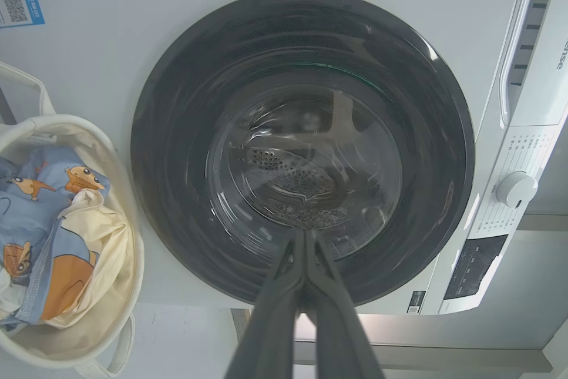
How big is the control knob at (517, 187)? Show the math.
Real size ≈ 5.2 cm
Opposite edges: (506, 205), (527, 173)
Size in the image = sqrt((527 - 506)^2 + (205 - 173)^2) = 38 px
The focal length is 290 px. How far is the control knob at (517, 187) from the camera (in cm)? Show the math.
Distance = focal length * real size / size in the image = 290 * 5.2 / 38 = 39.7 cm
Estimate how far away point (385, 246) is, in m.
0.477
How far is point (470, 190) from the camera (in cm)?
40.1
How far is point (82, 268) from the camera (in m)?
0.363
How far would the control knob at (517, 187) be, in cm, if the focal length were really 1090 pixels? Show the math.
Distance = focal length * real size / size in the image = 1090 * 5.2 / 38 = 149.2 cm
